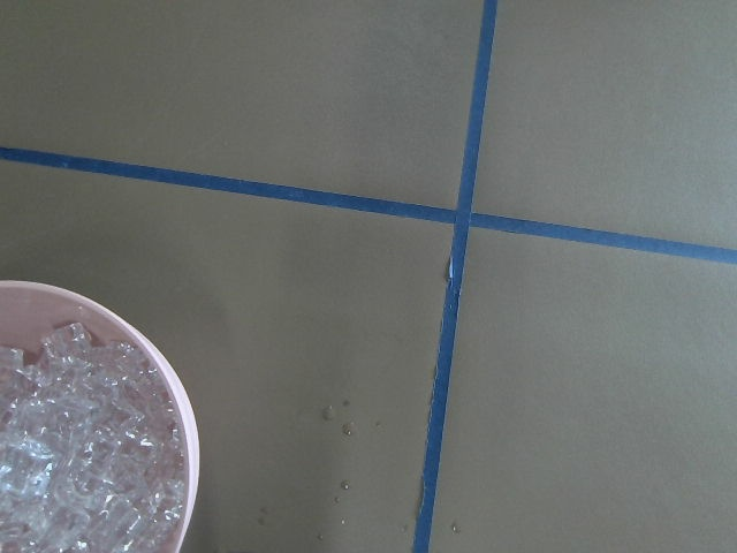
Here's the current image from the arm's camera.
Compute the depth of the spot at pixel (542, 191) in camera coordinates. Tell me briefly.
Depth: 38.2cm.
Taking depth into account, what's the distance between the spot at pixel (462, 113) and the spot at pixel (335, 199)? Tell me briefly.
Roughly 11.3cm.
Give me the direct distance from the spot at pixel (498, 266) to the spot at pixel (260, 521). Tell me briefly.
Just about 23.6cm.
